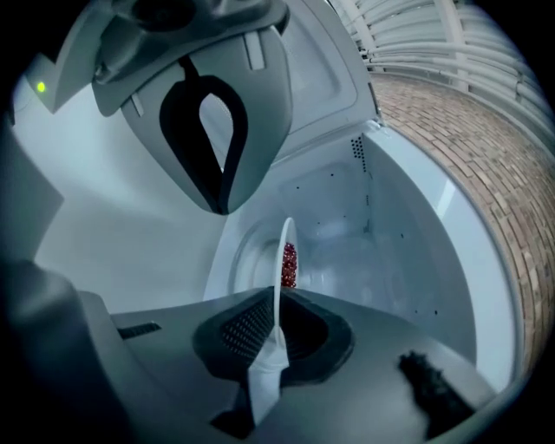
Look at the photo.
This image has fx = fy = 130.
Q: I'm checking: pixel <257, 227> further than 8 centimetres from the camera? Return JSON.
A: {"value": true}
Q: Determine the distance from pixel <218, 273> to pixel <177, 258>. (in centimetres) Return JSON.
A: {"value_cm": 4.7}
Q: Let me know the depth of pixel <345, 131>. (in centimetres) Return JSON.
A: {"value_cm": 12.7}
